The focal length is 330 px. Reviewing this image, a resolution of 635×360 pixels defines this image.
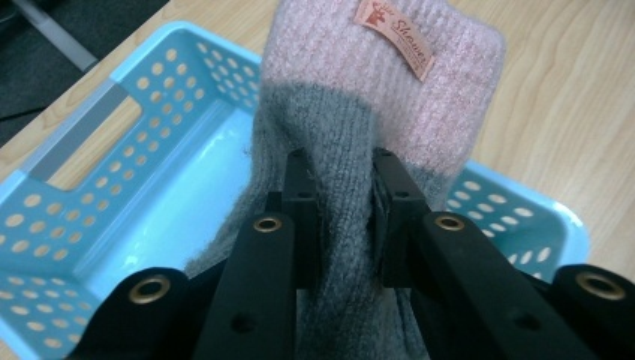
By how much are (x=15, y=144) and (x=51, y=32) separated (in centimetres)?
121.2

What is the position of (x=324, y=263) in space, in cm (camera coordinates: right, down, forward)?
(0.2, 2.3, 9.1)

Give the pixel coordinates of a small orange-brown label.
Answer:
[393,36]

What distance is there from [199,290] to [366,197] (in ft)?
0.16

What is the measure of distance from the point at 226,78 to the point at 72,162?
0.17 meters

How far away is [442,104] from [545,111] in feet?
0.74

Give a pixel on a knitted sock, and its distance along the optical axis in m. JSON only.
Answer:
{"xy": [375, 98], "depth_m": 0.103}

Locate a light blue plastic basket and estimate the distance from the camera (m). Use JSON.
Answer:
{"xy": [113, 150], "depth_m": 0.234}

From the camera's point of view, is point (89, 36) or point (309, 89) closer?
point (309, 89)

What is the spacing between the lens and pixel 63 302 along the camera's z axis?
218 millimetres

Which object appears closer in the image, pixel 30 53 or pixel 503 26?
pixel 503 26

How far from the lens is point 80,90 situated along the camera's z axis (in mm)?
318

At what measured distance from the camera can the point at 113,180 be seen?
0.24m

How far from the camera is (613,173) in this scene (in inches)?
10.08

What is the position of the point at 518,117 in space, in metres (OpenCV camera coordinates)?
(0.175, -0.054, 0.280)

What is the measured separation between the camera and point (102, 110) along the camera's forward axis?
0.705ft

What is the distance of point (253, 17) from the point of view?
354 millimetres

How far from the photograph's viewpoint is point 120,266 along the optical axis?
0.26m

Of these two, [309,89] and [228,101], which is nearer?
[309,89]

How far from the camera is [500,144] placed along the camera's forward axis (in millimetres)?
272
